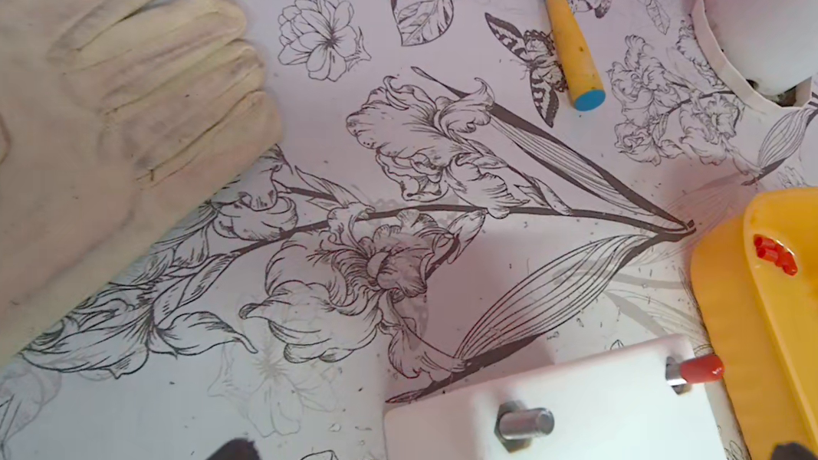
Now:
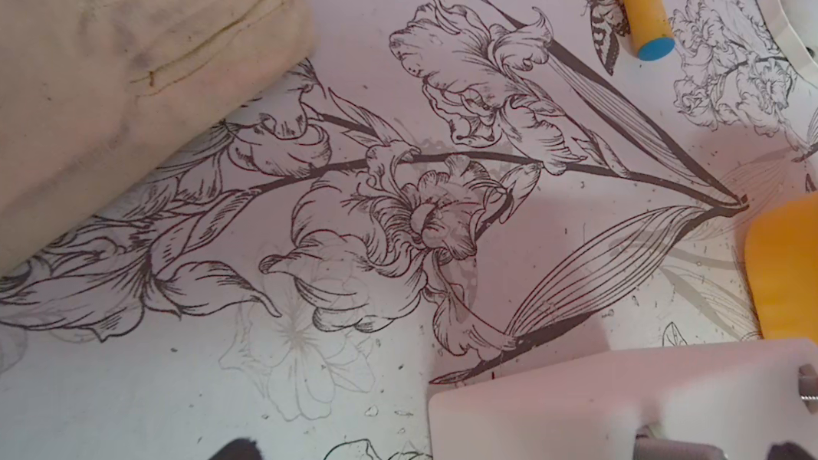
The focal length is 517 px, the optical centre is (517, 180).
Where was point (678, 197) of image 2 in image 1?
[621, 227]
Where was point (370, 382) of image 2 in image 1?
[333, 403]
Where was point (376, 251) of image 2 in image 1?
[337, 295]
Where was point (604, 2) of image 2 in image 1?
[543, 65]
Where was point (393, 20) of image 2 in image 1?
[349, 104]
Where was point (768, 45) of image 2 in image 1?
[712, 82]
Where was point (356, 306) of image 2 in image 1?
[320, 341]
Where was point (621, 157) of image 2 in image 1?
[563, 197]
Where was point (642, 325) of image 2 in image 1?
[588, 343]
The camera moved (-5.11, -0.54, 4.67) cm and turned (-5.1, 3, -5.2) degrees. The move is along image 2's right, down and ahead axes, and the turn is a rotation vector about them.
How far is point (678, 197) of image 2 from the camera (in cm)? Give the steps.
Same point in image 1: (621, 227)
Lens distortion: small
With the camera's turn undone = (621, 227) rotated by (5.1, -3, 5.2) degrees = (590, 189)
Shift in x = 590 − 678 = -88 px
Pixels from centre = 590 − 517 = 73 px
Depth = (focal length × move right − pixels from centre × move ahead) ÷ shift = (517 × (-5.11) − 73 × 4.67) ÷ (-88) = (-2641.87 − 340.91) ÷ (-88) = -2982.78 ÷ (-88) = 33.9 cm
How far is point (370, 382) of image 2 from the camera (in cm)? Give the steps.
Same point in image 1: (333, 403)
Lens distortion: small, but non-square pixels can throw off triangulation
Depth ≈ 20.4 cm
